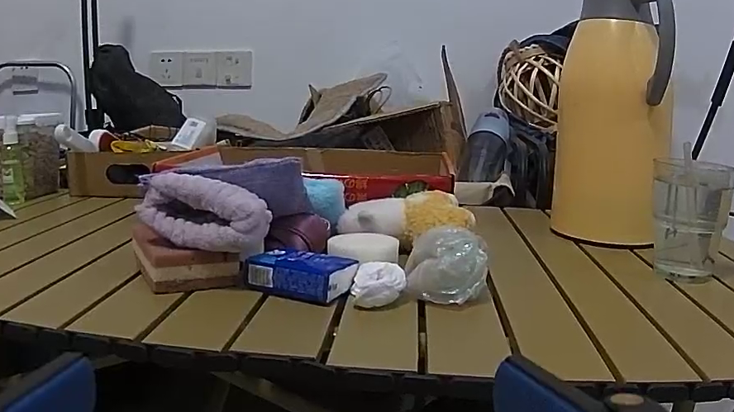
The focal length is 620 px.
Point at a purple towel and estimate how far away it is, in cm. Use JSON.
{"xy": [204, 207], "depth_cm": 46.7}
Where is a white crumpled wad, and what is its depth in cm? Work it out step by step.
Pixel: (378, 283)
Edge pixels: (352, 285), (406, 285)
Size in the image = 406 − 352 = 54 px
True size ≈ 3.9 cm
Distance from the camera = focal length × true size / size in the image = 620 × 3.9 / 54 = 44.8 cm
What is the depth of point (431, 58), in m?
1.35
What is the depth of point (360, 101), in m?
1.14
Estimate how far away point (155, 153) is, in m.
0.85
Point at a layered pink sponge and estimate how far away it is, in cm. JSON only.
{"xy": [186, 265], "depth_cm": 46.6}
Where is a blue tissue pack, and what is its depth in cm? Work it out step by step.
Pixel: (300, 277)
Edge pixels: (244, 263), (351, 285)
Size in the image = √((351 − 244)² + (285 − 263)²) = 109 px
True size ≈ 8.3 cm
Distance from the camera = focal length × true size / size in the image = 620 × 8.3 / 109 = 47.2 cm
